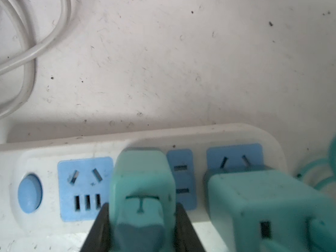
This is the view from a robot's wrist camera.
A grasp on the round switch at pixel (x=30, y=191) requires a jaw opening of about 1.4 cm.
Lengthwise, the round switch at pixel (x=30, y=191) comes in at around 2.1 cm.
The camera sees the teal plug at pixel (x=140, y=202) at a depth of 7.6 cm.
